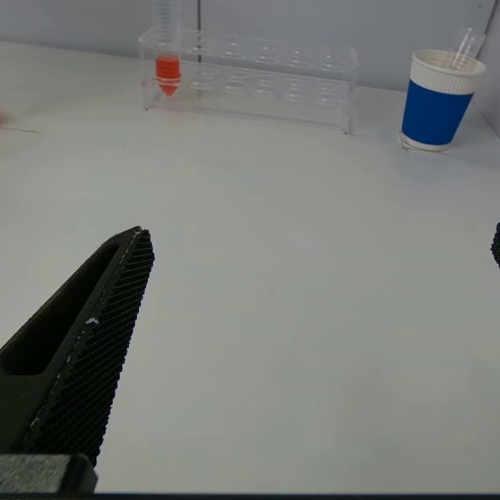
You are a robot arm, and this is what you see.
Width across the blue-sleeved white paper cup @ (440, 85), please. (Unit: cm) 6.3 cm, roughly.
